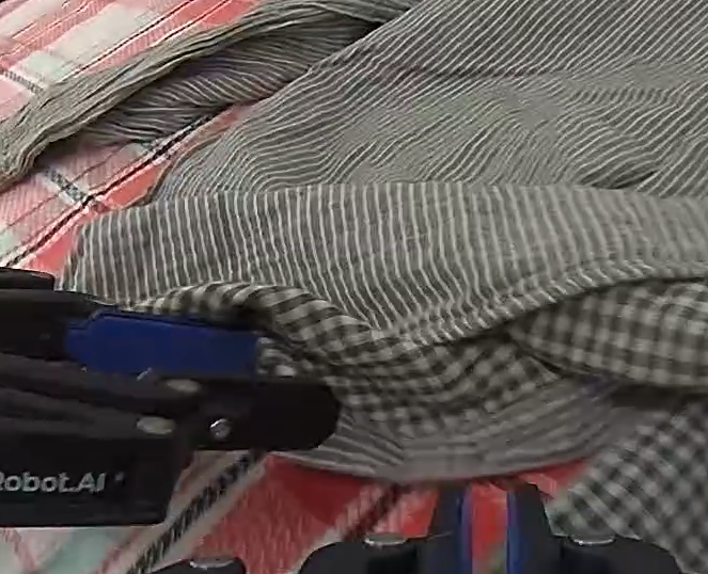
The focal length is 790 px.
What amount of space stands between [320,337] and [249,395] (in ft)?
0.119

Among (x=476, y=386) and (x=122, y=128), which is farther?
(x=122, y=128)

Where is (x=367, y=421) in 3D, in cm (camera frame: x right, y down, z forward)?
(0.4, 3.8, 22.6)

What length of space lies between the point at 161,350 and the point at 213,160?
0.172 meters

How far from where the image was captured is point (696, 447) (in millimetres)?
176

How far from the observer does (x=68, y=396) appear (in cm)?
15.4

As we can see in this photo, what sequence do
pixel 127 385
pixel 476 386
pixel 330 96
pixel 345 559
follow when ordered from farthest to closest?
pixel 330 96 > pixel 476 386 > pixel 127 385 > pixel 345 559

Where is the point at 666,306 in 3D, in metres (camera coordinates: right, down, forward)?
(0.073, 0.004, 0.176)

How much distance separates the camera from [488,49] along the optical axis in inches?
14.98

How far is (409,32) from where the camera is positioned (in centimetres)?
39.3

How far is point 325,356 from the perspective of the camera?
8.81 inches

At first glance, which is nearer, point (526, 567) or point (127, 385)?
point (526, 567)

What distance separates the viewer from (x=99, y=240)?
1.000ft

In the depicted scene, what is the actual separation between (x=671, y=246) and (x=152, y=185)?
0.287 m

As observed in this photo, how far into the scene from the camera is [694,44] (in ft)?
1.130

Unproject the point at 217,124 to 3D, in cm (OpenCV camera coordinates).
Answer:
(-7.7, -8.9, 43.1)

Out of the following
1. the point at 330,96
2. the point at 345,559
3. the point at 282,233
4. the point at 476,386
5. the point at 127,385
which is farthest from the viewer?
the point at 330,96

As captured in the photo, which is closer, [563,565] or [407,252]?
[563,565]

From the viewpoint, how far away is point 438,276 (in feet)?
0.746

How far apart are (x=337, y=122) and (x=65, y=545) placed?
0.227 meters

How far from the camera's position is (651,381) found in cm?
18.2

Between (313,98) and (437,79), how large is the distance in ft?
0.202

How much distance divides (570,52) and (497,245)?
7.42 inches
